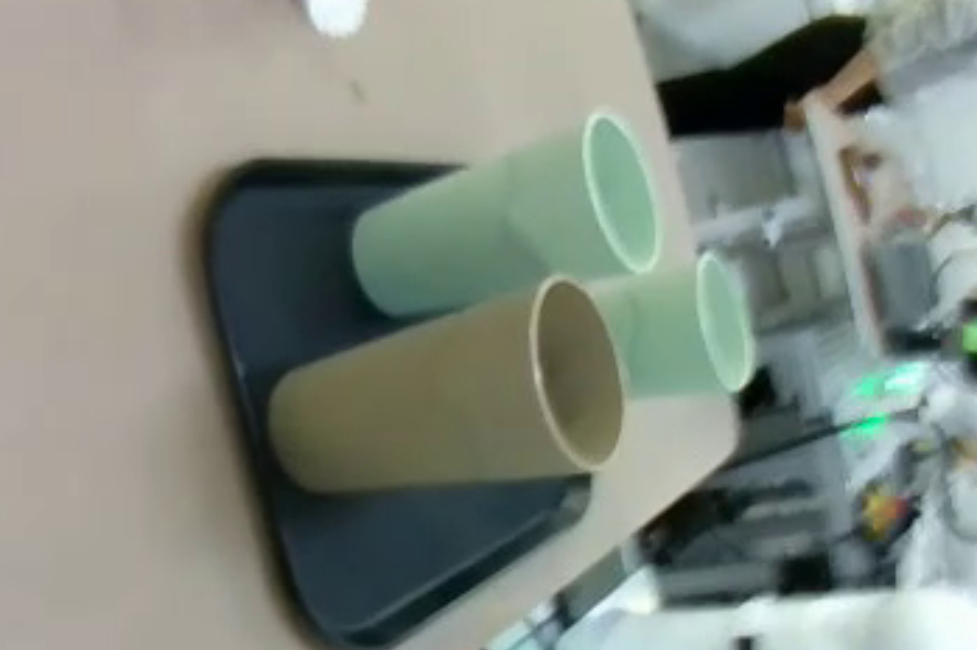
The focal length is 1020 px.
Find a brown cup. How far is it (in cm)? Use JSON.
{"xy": [499, 390], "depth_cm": 41.2}
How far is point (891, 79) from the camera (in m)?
2.329
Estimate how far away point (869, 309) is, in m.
2.166
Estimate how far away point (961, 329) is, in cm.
87.1
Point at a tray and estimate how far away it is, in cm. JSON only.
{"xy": [376, 561], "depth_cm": 54.6}
